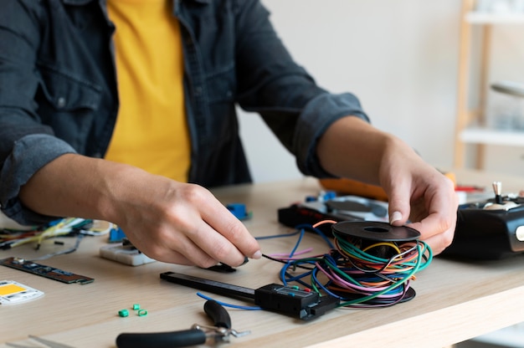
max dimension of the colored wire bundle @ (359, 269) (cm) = 15.5
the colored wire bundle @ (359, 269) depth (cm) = 107.7
